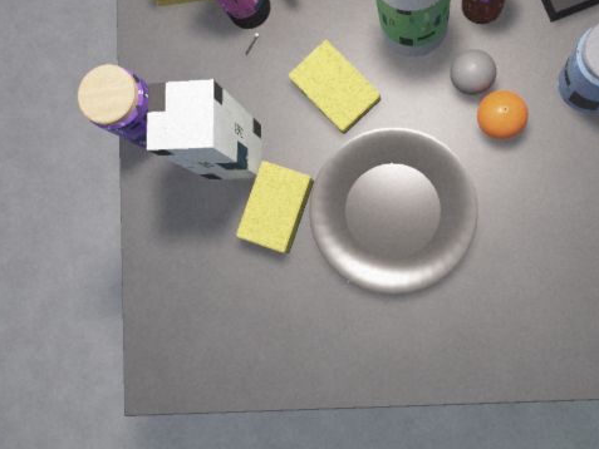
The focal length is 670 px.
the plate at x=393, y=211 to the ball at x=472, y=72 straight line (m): 0.198
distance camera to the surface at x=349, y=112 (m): 0.855
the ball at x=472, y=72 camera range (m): 0.800
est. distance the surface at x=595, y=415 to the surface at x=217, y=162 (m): 1.243
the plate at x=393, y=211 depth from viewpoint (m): 0.855
